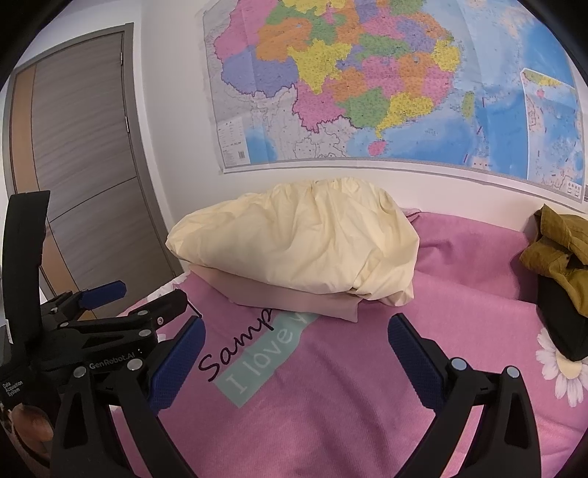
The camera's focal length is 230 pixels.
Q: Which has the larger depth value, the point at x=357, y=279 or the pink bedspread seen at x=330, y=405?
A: The point at x=357, y=279.
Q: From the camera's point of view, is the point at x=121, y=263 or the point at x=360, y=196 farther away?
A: The point at x=121, y=263.
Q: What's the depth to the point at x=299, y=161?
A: Roughly 493 mm.
